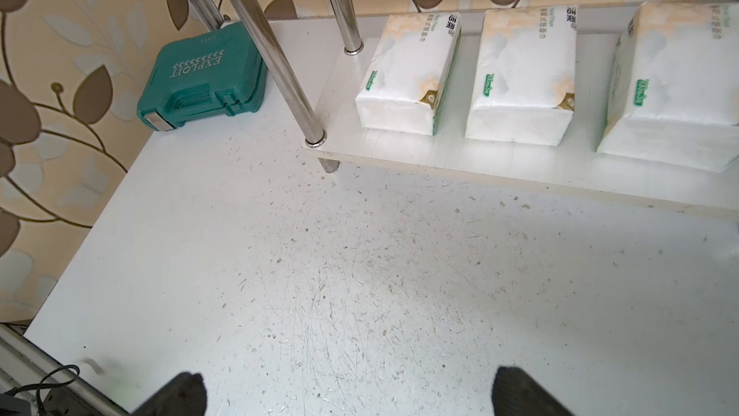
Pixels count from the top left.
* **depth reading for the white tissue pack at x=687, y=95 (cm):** 23.9
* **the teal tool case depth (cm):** 54.8
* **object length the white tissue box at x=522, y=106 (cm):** 13.4
